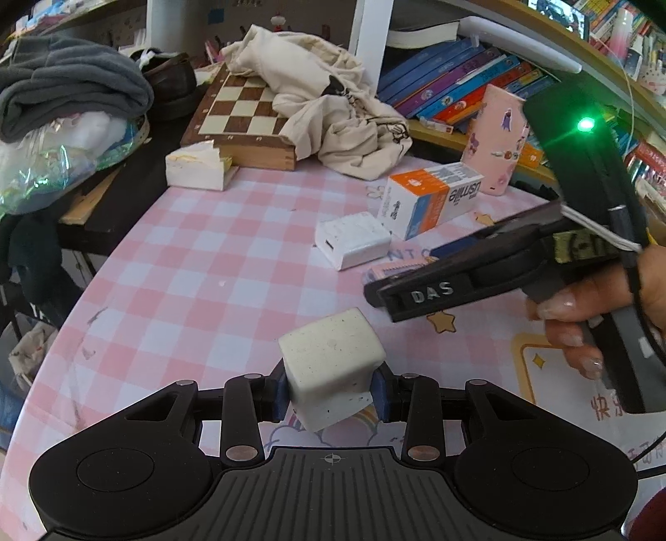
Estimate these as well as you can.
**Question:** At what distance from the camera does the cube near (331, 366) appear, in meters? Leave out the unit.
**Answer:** 0.116

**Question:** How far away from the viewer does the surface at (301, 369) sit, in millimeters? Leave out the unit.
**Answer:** 115

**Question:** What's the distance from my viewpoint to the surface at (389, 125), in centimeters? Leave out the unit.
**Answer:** 40.2

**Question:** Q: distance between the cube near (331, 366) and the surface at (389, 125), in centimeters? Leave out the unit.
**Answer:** 39.8

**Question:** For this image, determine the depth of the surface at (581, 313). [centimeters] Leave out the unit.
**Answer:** 11.3

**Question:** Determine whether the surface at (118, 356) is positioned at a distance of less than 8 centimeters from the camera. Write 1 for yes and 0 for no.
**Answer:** 0

